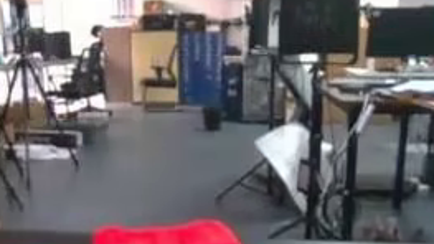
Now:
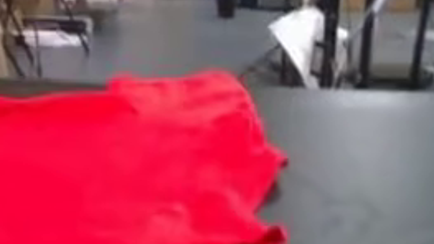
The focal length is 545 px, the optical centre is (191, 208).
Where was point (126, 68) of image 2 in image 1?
[115, 181]
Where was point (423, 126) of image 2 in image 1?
out of view
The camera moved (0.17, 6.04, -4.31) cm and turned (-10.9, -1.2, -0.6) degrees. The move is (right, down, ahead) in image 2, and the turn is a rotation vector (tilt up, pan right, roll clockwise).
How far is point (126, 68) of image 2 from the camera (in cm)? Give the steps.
Same point in image 1: (115, 181)
Lens distortion: small
Without the rotation = (115, 181) rotated by (10.9, 1.2, 0.6) degrees = (126, 74)
Parallax in y = 74 - 68 = 6 px, too small to triangulate
Estimated depth ≈ 391.9 cm
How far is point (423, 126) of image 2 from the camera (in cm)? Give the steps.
Same point in image 1: out of view, so can't triangulate
Estimated depth ≈ 48.6 cm
